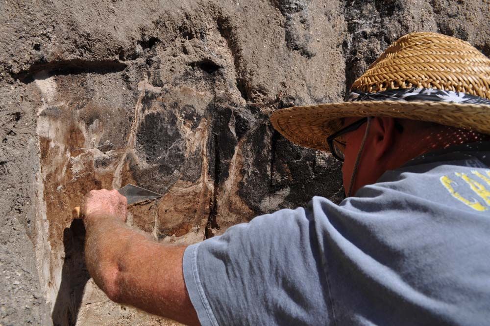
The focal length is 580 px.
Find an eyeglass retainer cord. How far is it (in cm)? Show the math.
Pixel: (358, 157)
Opposite edges: (348, 196), (370, 117)
Apparent size = √((370 − 348)² + (196 − 117)²) = 82 px
Physical size ≈ 12.3 cm
Distance = focal length × physical size / apparent size = 580 × 12.3 / 82 = 87.0 cm
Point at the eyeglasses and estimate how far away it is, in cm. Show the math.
Pixel: (339, 144)
Opposite edges: (331, 154), (366, 117)
Apparent size = √((366 − 331)² + (154 − 117)²) = 51 px
Physical size ≈ 8.6 cm
Distance = focal length × physical size / apparent size = 580 × 8.6 / 51 = 97.8 cm
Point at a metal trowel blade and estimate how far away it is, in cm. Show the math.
Pixel: (137, 194)
Opposite edges: (117, 190), (160, 196)
Apparent size = √((160 − 117)² + (196 − 190)²) = 43 px
Physical size ≈ 8.1 cm
Distance = focal length × physical size / apparent size = 580 × 8.1 / 43 = 109.3 cm
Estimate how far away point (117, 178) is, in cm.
106.4
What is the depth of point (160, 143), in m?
1.087
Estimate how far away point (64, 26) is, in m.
0.932
